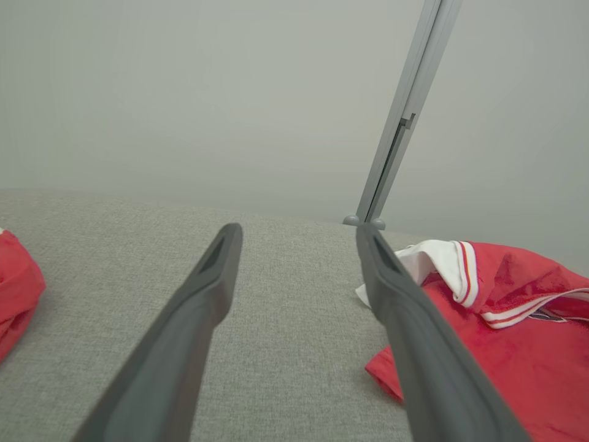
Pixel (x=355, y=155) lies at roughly 672mm from the camera.
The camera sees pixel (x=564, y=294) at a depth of 284mm.
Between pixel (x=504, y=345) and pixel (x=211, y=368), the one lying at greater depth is pixel (x=504, y=345).
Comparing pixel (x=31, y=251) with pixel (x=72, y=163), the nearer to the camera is pixel (x=31, y=251).
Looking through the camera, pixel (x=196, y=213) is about 393mm away.
